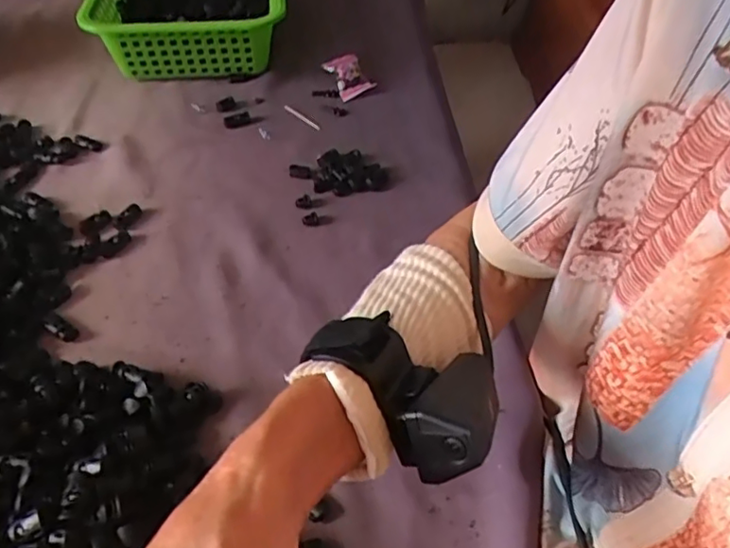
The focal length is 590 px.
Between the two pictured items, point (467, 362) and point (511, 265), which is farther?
point (511, 265)

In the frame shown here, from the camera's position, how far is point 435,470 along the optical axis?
0.243 metres

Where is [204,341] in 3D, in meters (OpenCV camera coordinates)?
(-0.120, 0.051, 0.440)

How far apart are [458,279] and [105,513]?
0.739ft

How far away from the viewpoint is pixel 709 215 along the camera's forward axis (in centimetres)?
21.6

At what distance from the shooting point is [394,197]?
0.556m

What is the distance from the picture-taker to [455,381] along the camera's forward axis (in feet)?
0.894

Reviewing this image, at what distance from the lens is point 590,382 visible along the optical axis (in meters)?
0.290

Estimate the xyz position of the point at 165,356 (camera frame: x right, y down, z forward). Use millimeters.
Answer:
(-145, 60, 427)

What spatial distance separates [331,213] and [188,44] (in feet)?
0.909

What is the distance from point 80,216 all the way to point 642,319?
0.467m

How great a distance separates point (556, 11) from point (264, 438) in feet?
5.596

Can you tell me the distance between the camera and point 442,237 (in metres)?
0.343

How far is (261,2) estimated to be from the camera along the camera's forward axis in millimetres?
780

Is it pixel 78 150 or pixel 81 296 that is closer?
pixel 81 296

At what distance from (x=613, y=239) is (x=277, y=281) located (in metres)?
0.275

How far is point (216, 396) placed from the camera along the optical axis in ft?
1.314

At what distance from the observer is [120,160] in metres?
0.589

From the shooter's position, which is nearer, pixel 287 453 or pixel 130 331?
pixel 287 453

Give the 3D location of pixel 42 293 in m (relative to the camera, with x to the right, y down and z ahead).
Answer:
(-0.248, 0.015, 0.451)

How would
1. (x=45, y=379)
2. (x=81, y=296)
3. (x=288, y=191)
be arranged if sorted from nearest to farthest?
(x=45, y=379), (x=81, y=296), (x=288, y=191)

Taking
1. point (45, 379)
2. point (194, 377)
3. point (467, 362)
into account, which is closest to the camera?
point (467, 362)

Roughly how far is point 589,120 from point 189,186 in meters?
0.404
